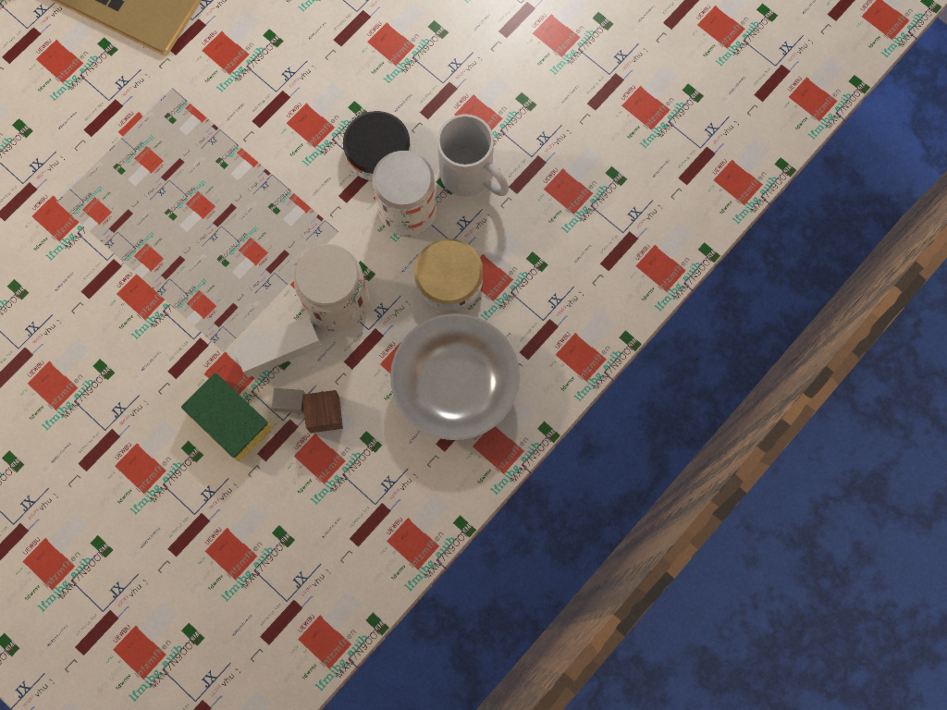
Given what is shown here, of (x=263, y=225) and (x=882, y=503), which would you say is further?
(x=882, y=503)

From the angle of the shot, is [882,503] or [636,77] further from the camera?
[882,503]

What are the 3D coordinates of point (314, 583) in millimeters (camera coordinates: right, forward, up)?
(-189, 1496, -272)

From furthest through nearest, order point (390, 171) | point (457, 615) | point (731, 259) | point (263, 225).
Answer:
point (731, 259)
point (457, 615)
point (263, 225)
point (390, 171)

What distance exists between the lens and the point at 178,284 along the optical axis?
1.580 m

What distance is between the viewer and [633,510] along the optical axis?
2.313 metres

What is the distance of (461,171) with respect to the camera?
1.522m

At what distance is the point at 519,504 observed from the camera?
2.316 meters

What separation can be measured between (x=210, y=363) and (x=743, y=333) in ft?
3.877

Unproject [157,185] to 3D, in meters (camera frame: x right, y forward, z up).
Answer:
(-0.405, 1.610, 0.217)

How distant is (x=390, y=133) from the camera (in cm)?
158.8

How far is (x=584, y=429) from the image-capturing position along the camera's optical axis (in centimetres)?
234.7

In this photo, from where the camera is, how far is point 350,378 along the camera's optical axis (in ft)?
5.092

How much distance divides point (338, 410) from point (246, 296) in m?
0.200

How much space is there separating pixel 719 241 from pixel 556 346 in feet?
0.815

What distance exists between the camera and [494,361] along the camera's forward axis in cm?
154.3

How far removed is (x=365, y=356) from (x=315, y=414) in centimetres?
10.6

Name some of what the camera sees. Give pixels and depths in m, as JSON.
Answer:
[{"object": "sponge", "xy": [227, 417], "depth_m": 1.503}]
